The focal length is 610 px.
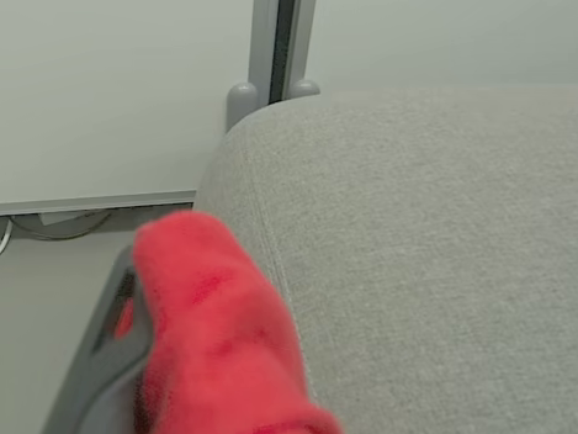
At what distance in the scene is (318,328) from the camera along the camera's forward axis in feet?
0.996

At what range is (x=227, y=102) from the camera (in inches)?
30.70

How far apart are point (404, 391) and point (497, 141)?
226 millimetres

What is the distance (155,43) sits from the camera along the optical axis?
70.6 centimetres

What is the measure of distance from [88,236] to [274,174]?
1.752ft

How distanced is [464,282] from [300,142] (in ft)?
0.566

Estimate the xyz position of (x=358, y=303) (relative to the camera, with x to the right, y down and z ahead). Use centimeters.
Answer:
(3.3, 4.3, 30.8)

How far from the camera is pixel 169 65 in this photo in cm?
72.6

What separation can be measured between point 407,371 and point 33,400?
1.647 feet

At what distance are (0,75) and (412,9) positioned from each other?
50.4cm

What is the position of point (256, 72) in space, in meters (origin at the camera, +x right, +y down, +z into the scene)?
(-0.042, -0.182, 0.766)

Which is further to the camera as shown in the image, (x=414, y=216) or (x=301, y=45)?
(x=301, y=45)

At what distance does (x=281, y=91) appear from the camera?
0.809m

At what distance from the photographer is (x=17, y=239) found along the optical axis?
0.839 meters

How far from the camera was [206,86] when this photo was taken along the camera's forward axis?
75.9 centimetres

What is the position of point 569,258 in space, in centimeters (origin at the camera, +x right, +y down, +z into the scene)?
(13.9, 2.1, 33.2)

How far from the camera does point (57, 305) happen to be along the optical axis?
0.745m

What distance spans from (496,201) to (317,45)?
45.4 cm

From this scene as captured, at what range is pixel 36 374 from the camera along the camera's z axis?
25.76 inches
